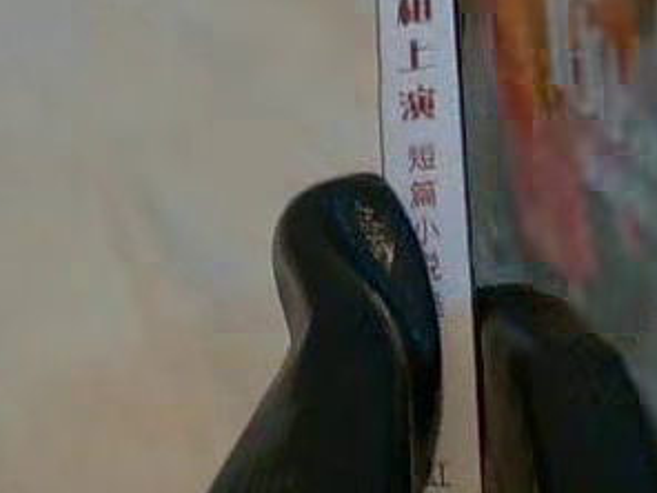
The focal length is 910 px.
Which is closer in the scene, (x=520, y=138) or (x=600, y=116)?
(x=520, y=138)

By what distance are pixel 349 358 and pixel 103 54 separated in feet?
1.270

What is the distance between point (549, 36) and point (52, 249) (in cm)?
24.3

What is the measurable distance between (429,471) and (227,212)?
0.888 ft

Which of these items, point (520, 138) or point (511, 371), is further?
point (520, 138)

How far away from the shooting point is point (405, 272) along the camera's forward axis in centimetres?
9.3

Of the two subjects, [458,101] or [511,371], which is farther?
[458,101]

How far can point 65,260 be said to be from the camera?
1.136ft

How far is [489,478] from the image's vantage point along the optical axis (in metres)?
0.081

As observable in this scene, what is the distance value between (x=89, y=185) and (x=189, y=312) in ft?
0.277

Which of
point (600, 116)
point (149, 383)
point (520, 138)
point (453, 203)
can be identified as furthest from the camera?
point (149, 383)

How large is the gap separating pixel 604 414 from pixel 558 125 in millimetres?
97

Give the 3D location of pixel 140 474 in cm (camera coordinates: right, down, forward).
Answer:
(-5.8, 7.0, 28.3)

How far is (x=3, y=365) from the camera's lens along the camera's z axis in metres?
0.316

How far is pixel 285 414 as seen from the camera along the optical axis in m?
0.073

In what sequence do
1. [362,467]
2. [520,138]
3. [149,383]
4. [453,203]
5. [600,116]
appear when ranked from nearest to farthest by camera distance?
1. [362,467]
2. [453,203]
3. [520,138]
4. [600,116]
5. [149,383]

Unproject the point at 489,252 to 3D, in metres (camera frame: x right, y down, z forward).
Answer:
(0.019, 0.001, 0.109)

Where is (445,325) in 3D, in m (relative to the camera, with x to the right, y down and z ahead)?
(0.012, 0.008, 0.094)

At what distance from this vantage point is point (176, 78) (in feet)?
1.371

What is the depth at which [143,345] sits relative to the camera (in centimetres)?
31.6

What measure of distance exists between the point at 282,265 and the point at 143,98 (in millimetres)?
330

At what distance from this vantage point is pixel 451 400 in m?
0.092

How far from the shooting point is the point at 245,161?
37.5 centimetres
